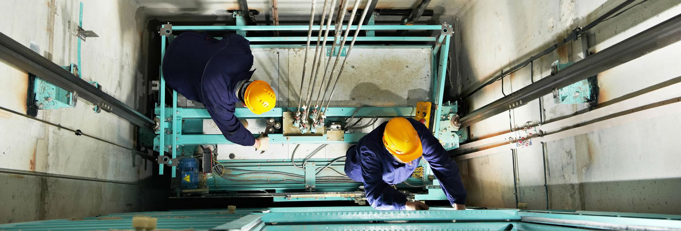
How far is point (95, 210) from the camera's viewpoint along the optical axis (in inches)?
119

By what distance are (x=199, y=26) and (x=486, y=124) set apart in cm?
254

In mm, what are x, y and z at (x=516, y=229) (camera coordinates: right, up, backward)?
(980, -633, -2465)

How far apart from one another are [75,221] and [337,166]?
262 centimetres

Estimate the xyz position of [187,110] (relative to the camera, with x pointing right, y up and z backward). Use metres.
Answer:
(-1.31, 0.04, -3.79)

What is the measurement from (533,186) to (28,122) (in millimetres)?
3070

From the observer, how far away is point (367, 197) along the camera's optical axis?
2979 millimetres

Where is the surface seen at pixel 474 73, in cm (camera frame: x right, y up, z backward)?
(124, 39, -412)

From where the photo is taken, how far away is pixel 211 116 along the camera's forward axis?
130 inches

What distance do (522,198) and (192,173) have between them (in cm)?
275

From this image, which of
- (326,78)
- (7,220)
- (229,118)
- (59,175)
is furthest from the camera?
(326,78)

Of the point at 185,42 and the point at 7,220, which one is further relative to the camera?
the point at 185,42

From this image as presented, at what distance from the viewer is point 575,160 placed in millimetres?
2615

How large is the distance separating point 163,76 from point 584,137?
120 inches

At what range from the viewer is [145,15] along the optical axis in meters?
4.25

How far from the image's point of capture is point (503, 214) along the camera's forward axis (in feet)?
8.20

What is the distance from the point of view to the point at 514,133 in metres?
3.20

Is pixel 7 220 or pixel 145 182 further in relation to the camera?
pixel 145 182

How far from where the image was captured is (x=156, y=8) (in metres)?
4.10

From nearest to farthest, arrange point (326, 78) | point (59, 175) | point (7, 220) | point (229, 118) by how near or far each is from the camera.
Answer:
point (7, 220)
point (59, 175)
point (229, 118)
point (326, 78)

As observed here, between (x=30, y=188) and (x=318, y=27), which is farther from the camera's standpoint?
(x=318, y=27)

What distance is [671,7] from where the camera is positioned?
1905mm

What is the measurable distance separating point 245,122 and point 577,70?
2691 mm
